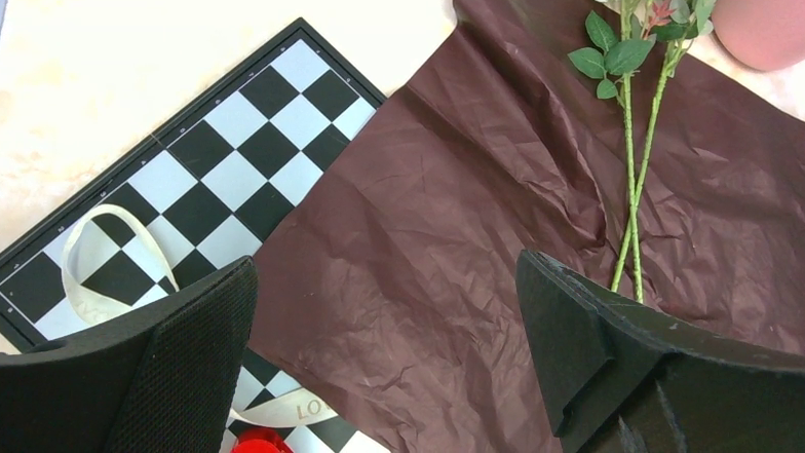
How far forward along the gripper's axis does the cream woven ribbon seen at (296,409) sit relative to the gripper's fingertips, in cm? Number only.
1.0
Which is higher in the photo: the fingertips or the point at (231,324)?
the fingertips
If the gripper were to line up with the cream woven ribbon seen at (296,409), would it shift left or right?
left
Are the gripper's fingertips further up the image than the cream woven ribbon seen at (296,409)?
yes
